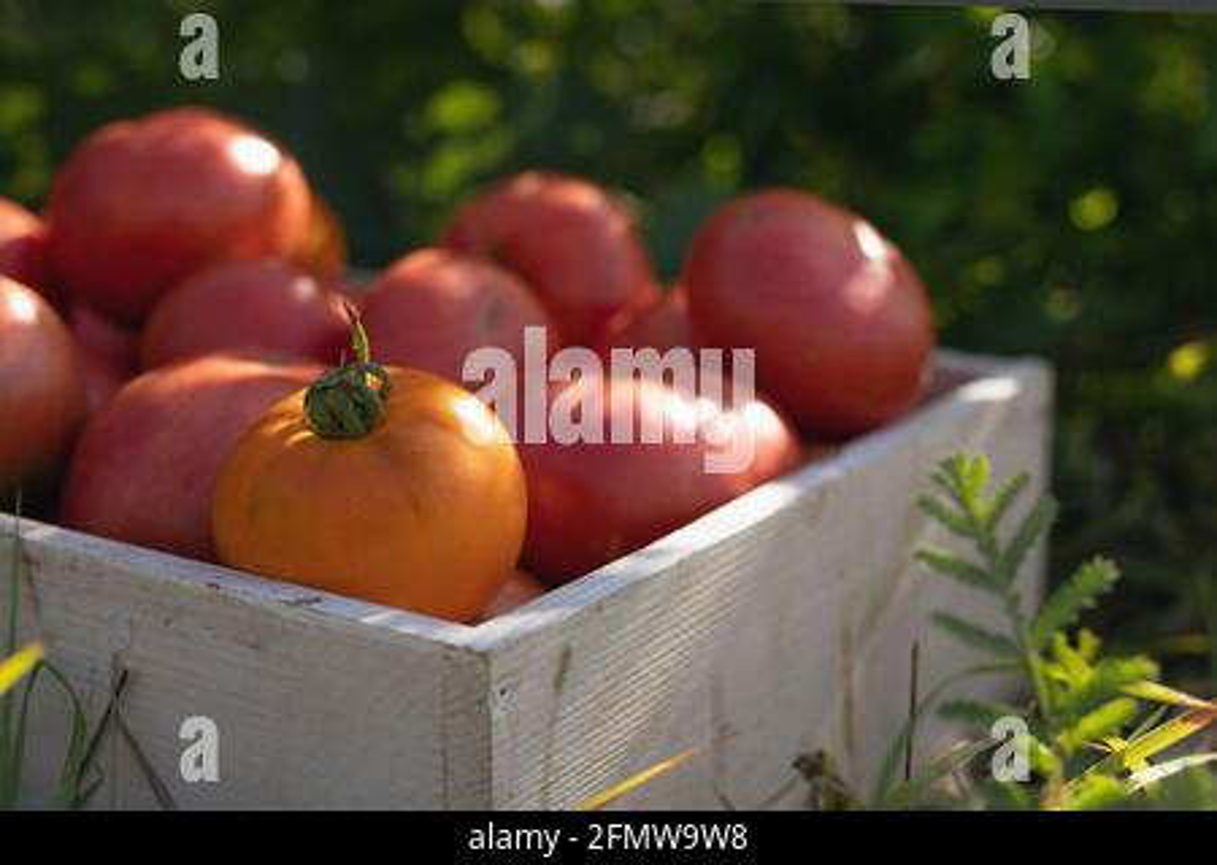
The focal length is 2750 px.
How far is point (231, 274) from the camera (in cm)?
90.2
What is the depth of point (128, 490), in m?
0.80
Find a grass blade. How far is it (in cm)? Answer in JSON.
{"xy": [636, 782], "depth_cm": 74.9}
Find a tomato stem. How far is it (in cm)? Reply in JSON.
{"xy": [350, 390], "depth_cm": 73.2}
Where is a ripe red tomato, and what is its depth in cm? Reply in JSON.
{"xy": [639, 471], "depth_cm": 82.3}
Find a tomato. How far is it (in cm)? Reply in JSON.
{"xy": [377, 493], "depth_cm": 73.3}
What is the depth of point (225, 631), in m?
0.74
